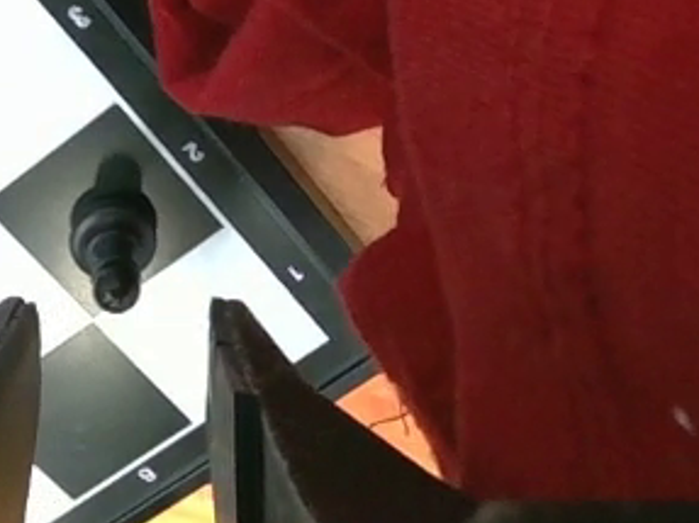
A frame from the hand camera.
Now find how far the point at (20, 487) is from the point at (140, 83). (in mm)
73 millimeters or so.
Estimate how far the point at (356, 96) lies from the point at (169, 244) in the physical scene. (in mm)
Looks like 45 millimeters.
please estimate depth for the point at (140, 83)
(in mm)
176 millimeters.
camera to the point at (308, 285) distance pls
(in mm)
Estimated at 202 millimeters.
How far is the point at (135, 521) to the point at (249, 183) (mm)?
~82 millimeters
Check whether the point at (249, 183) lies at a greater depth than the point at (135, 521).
no
